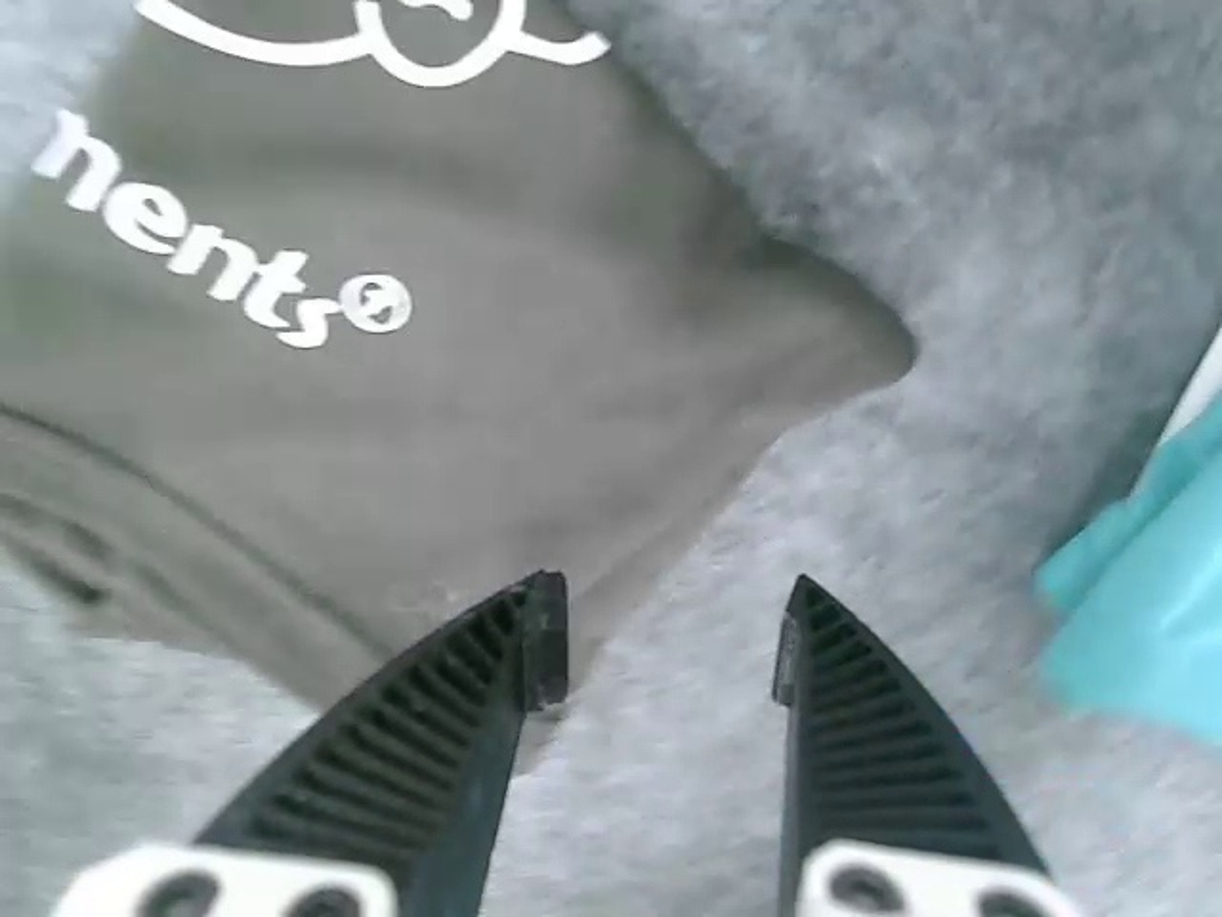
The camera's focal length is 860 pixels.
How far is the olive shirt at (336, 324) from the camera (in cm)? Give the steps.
Real size ≈ 16.9 cm
Edge pixels: (91, 89), (630, 605)
Size in the image = sqrt((630 - 91)^2 + (605 - 89)^2) = 746 px
Distance = focal length * real size / size in the image = 860 * 16.9 / 746 = 19.5 cm
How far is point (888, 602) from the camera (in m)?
0.225
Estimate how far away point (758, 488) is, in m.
0.213
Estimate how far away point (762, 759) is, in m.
0.247
